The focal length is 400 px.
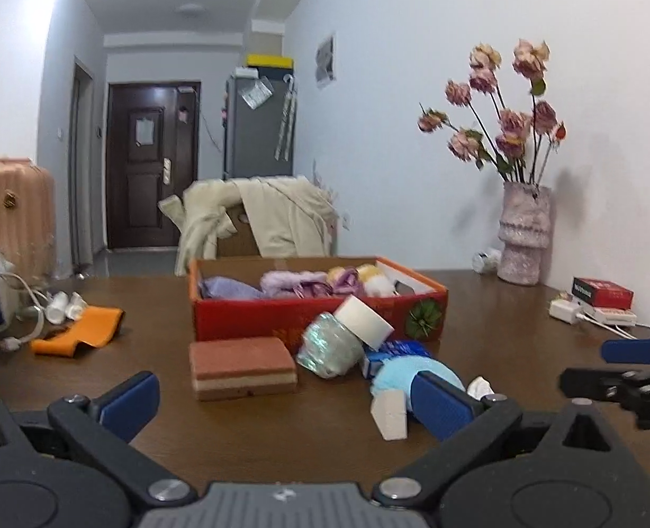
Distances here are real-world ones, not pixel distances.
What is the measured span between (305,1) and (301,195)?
93.78 inches

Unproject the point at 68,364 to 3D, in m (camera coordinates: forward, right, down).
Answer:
(0.364, -0.286, 0.113)

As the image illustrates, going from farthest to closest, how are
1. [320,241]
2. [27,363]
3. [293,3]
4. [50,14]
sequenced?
[293,3], [50,14], [320,241], [27,363]

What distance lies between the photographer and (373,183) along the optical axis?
1852 mm

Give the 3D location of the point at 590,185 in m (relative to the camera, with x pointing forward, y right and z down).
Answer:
(0.743, 0.614, -0.181)

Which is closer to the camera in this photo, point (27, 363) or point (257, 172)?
point (27, 363)

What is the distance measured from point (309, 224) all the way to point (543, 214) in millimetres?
770

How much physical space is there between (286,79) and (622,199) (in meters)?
2.946

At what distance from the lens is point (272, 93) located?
9.969ft

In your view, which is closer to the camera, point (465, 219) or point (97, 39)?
point (465, 219)

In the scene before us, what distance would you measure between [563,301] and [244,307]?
572 mm

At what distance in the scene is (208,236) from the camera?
124.4 centimetres

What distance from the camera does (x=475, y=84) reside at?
0.746 meters

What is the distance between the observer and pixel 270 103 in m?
3.055

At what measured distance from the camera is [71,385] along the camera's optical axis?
1.068ft

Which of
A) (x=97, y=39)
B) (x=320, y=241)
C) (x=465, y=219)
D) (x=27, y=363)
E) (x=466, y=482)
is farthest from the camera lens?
(x=97, y=39)

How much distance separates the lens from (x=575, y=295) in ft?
2.277

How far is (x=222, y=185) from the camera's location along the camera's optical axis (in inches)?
50.96

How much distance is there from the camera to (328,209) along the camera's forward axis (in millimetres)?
1361

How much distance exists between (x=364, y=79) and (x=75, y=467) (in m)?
2.072

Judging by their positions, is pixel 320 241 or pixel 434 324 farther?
pixel 320 241

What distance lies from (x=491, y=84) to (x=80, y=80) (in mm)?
4024

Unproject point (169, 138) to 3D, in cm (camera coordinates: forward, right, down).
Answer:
(443.5, -188.7, -156.7)
